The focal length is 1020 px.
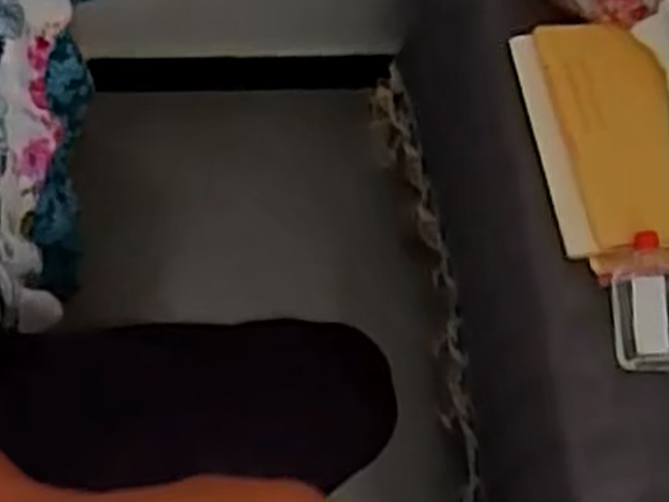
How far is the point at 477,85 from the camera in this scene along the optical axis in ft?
2.875

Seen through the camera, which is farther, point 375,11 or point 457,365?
point 375,11

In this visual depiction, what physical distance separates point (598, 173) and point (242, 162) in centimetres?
68.2

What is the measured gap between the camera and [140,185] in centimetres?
131.1

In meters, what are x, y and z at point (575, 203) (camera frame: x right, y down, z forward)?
(0.168, -0.034, 0.712)

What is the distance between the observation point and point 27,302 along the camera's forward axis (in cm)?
71.3

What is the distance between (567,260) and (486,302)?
0.136 meters

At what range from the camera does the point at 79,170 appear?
4.301 feet

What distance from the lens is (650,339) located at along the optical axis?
68.2 cm

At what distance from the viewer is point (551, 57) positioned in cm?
74.7

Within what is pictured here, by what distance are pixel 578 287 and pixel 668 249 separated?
2.56 inches

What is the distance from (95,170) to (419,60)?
52.8 cm

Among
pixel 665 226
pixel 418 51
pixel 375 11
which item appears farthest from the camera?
pixel 375 11

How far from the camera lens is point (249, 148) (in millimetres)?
1329

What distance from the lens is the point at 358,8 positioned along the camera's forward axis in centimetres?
119.1

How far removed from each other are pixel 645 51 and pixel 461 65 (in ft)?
0.638

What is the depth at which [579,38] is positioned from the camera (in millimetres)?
753

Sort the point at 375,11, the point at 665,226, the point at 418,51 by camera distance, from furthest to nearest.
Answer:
1. the point at 375,11
2. the point at 418,51
3. the point at 665,226

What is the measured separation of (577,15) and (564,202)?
5.83 inches

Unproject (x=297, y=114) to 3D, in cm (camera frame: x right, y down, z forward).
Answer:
(-5.0, -18.0, 133.3)

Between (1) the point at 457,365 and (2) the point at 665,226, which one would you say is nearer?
(2) the point at 665,226

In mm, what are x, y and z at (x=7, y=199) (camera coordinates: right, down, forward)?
(-235, -37, 724)
